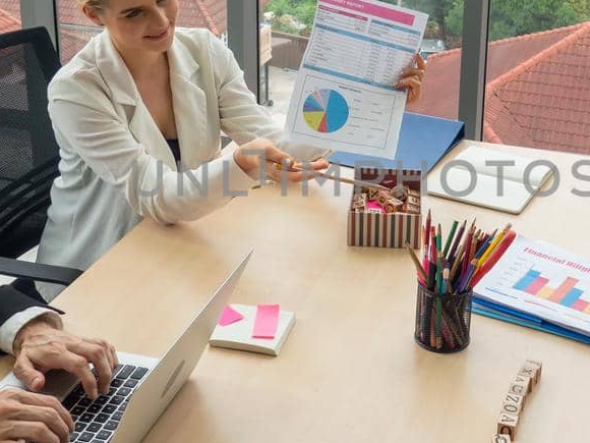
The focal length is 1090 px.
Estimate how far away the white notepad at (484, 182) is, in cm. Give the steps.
Endpoints: (439, 163), (554, 190)
Physical size ~ 26.4 cm
Size in the image = sqrt((554 - 439)**2 + (190 - 163)**2) = 118 px
Distance from the camera = focal length * physical size / size in the image = 1090 * 26.4 / 118 = 243.9 cm
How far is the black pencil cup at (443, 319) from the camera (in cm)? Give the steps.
Endpoints: (444, 292), (444, 354)
Physical size ~ 9.8 cm
Size in the image = 354 - 292 = 62 px
Distance from the camera = focal length * physical size / size in the image = 1090 * 9.8 / 62 = 172.3 cm
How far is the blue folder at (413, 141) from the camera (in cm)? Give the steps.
Endpoints: (329, 161), (463, 124)
Physical size ~ 33.0 cm
Size in the image = sqrt((463 - 329)**2 + (161 - 124)**2) = 139 px
Distance from the camera = focal length * physical size / size in the image = 1090 * 33.0 / 139 = 258.8 cm
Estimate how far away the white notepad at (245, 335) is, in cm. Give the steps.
Endpoints: (218, 321), (290, 332)
Physical size ~ 11.6 cm
Size in the image = sqrt((290 - 218)**2 + (332 - 321)**2) = 73 px
Distance from the camera = focal length * physical size / size in the image = 1090 * 11.6 / 73 = 173.2 cm
